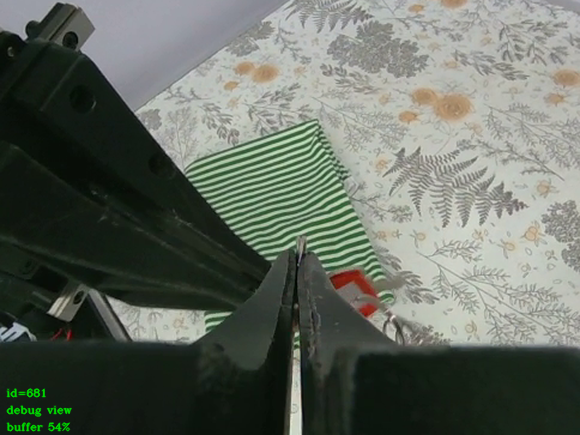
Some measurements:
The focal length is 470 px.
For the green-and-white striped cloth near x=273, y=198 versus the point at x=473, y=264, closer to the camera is the point at x=473, y=264.
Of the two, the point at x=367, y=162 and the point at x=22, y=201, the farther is the point at x=367, y=162.
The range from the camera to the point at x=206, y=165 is 60 cm.
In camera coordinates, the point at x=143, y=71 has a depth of 78 cm.
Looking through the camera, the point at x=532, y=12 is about 63 cm away.
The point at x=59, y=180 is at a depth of 13 cm.
